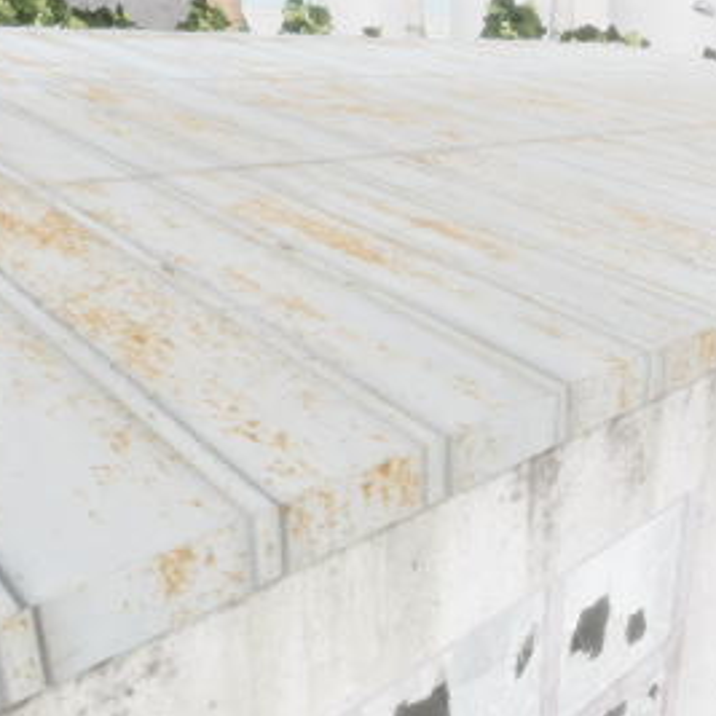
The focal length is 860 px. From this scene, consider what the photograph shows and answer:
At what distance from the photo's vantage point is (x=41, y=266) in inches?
128

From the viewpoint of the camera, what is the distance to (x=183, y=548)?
1.86 meters

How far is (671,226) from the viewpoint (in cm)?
418

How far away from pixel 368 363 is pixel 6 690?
1.27m

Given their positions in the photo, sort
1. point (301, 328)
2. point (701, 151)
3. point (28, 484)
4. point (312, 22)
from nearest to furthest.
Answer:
point (28, 484), point (301, 328), point (701, 151), point (312, 22)

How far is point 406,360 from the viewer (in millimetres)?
2655

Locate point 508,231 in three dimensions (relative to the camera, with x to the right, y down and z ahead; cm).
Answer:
(71, -59, 394)

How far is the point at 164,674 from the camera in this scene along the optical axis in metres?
2.43

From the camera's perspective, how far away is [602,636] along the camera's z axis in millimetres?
13323

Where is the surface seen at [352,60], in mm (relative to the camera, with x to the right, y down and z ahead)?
(-9, -3232, 9366)

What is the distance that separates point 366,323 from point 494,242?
3.67 ft

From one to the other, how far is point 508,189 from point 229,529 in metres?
3.25

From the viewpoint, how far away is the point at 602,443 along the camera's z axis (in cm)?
346

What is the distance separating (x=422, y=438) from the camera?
2240mm

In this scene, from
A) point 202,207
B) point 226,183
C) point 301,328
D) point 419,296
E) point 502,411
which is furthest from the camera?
point 226,183

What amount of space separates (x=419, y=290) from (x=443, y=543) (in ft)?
3.01

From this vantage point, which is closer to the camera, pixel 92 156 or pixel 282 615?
pixel 282 615

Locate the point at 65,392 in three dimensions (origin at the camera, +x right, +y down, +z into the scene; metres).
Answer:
(-0.74, 0.09, 2.43)

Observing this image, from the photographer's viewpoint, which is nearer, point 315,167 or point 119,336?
point 119,336

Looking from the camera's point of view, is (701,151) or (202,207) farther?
(701,151)

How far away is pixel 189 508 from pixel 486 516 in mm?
1433

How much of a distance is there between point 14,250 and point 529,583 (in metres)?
2.31

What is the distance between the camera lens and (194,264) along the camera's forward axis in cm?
335
